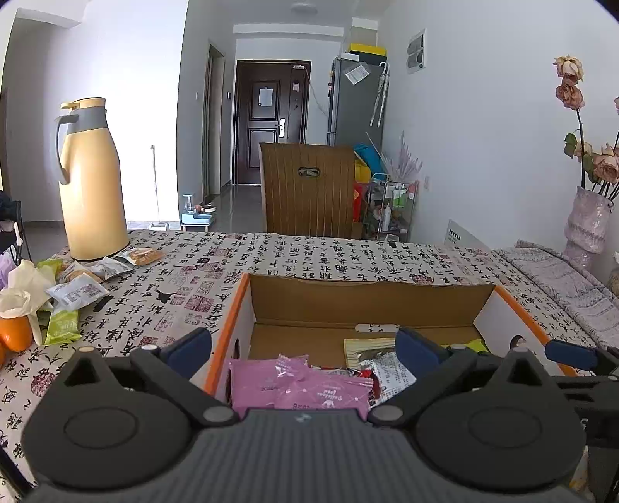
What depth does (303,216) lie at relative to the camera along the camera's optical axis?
44.87 inches

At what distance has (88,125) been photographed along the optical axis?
0.374m

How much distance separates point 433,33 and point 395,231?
152.0 centimetres

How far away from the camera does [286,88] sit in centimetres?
399.2

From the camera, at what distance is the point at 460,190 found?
136.4cm

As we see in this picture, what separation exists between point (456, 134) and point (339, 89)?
5.354ft

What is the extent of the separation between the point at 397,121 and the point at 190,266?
2467 mm

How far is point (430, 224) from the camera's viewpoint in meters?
1.723

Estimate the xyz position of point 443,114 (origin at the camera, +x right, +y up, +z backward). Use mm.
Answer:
(859, 892, -1481)

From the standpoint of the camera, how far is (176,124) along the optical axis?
2231mm

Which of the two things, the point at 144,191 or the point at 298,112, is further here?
the point at 298,112

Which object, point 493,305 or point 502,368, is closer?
point 502,368

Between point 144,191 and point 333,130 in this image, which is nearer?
point 144,191

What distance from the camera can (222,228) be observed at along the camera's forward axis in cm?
271.0

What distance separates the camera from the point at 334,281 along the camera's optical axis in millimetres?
324

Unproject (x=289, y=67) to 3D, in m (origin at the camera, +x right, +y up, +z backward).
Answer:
(-0.229, 3.001, -3.834)

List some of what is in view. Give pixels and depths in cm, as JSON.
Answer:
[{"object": "cardboard box", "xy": [371, 302], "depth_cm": 33.4}]
